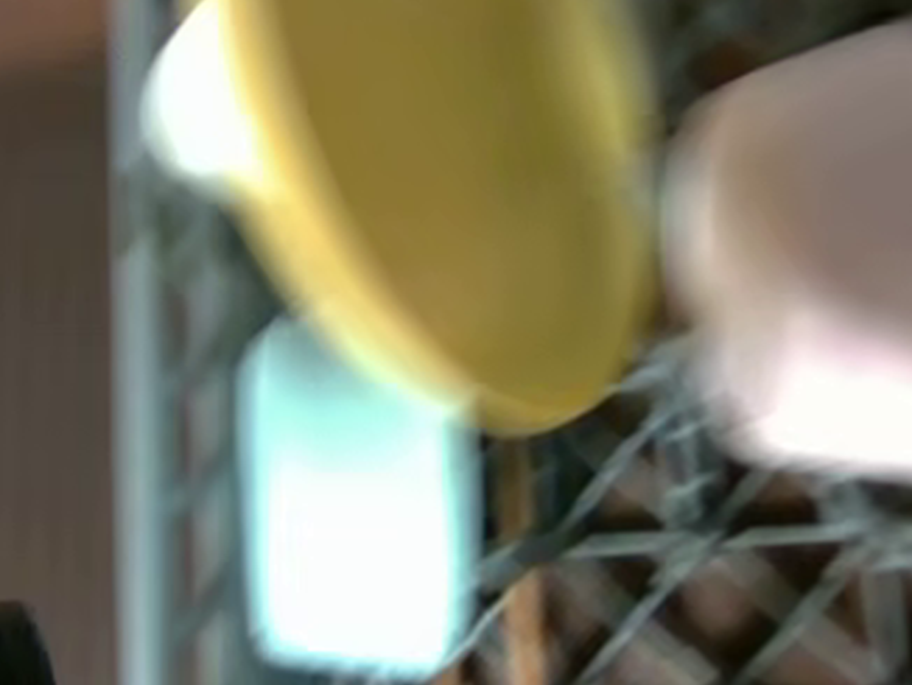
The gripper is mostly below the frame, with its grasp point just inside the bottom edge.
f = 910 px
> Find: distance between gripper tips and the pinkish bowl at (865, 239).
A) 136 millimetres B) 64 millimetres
A
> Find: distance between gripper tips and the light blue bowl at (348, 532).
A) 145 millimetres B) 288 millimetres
A
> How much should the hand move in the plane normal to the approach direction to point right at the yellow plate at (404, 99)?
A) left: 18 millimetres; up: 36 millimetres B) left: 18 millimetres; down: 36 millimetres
A
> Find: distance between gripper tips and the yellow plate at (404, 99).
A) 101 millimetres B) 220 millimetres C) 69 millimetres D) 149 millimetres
D
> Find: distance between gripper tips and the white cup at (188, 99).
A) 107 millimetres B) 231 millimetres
B
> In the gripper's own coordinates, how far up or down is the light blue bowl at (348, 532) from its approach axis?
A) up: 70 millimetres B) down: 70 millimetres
B
